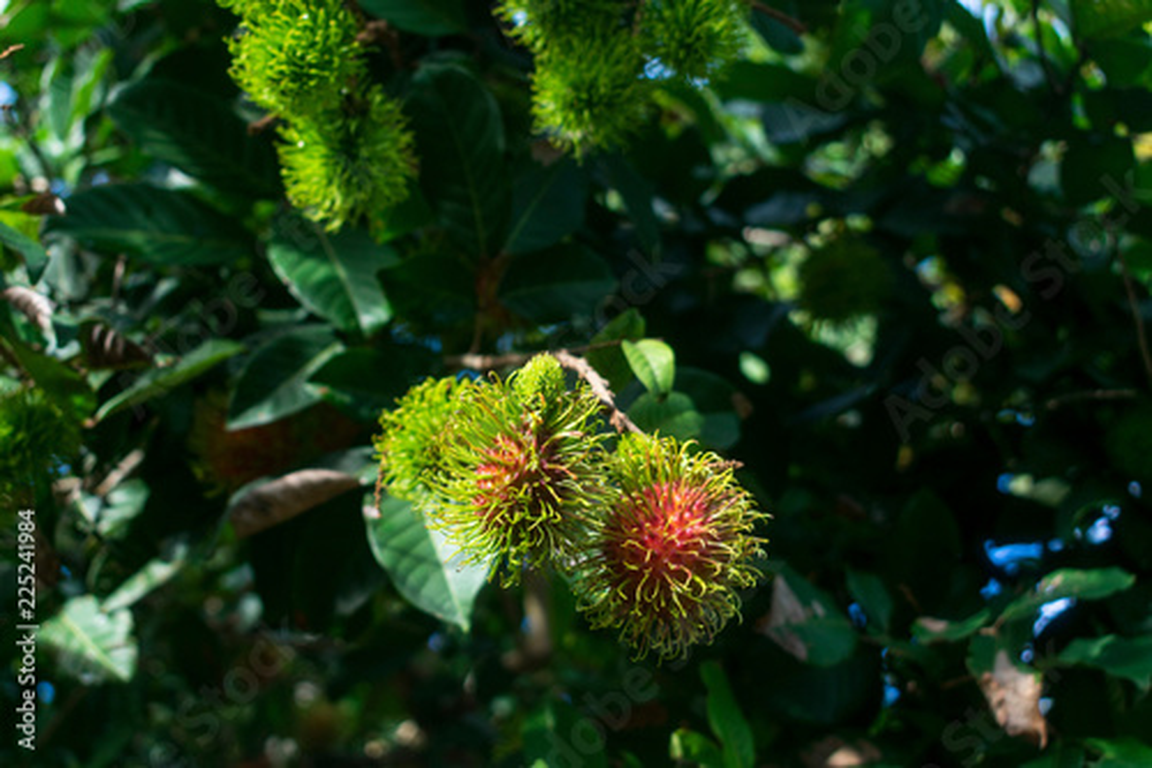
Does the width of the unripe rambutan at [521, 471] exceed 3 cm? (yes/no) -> yes
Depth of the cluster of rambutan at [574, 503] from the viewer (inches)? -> 15.1 in
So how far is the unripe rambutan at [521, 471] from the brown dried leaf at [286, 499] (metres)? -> 0.134 m
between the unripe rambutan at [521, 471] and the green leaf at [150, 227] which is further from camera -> the green leaf
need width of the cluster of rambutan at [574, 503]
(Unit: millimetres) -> 55 mm
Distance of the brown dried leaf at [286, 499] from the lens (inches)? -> 19.0 in
